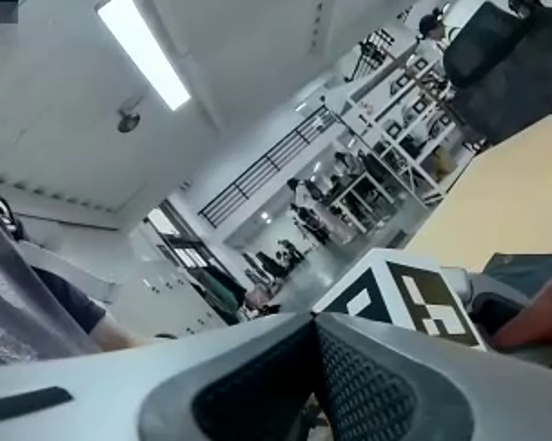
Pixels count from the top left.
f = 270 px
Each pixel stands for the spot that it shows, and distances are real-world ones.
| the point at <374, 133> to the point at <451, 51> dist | 2.75 metres. |
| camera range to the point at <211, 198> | 4.21 metres. |
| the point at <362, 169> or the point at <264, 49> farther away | The point at <362, 169>. |
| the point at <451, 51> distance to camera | 0.77 metres. |
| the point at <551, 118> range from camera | 0.53 metres. |
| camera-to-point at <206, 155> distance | 3.71 metres. |
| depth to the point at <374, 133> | 3.38 metres. |
